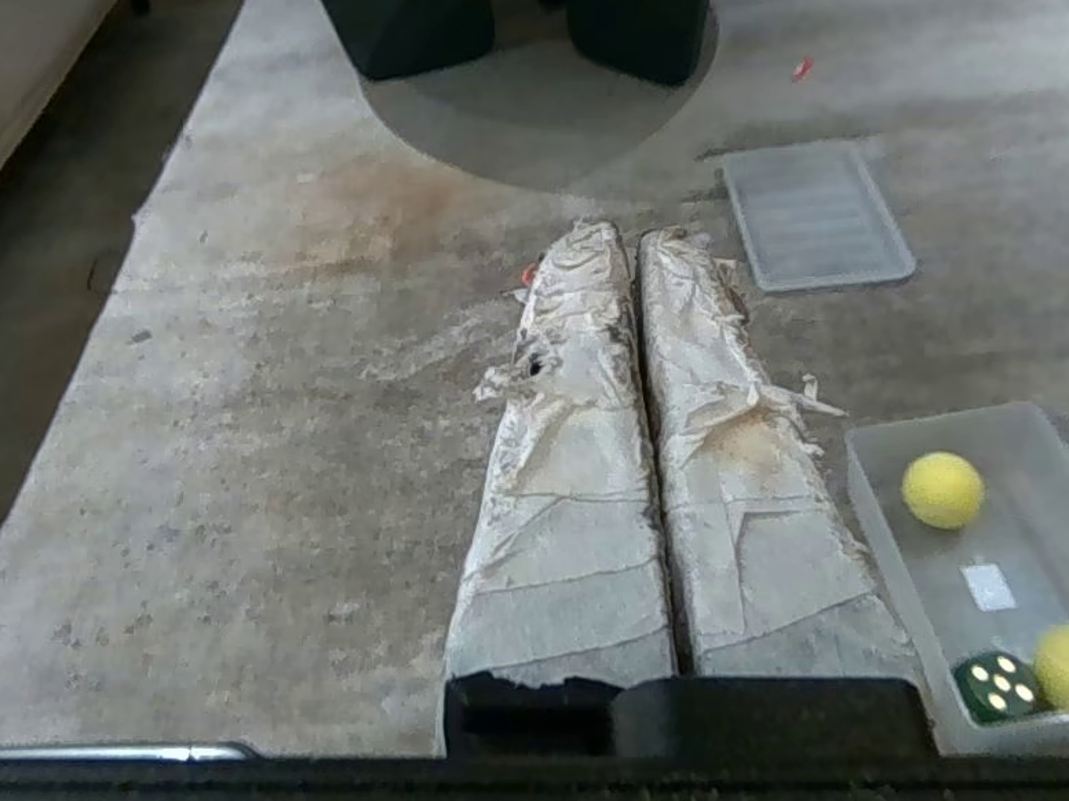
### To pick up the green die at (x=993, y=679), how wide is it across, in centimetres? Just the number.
5.8

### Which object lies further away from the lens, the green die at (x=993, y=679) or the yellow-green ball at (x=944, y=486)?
yellow-green ball

